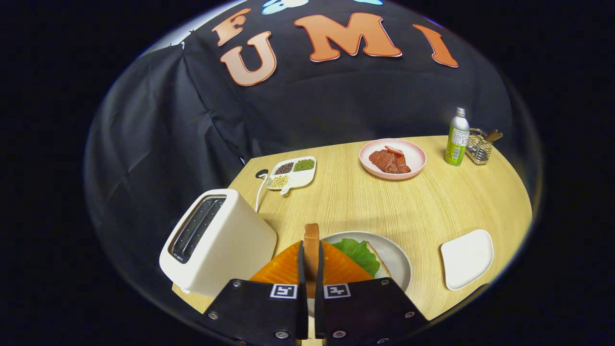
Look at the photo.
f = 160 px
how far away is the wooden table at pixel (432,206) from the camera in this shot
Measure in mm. Approximately 268 millimetres.
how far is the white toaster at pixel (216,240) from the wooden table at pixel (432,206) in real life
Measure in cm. It's about 40.1 centimetres.
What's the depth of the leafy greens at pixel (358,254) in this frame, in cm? About 21.4 centimetres.
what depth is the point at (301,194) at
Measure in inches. 17.1 inches.
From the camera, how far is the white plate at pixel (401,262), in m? Close to 0.189 metres.
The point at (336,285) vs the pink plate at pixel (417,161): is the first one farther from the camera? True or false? False.
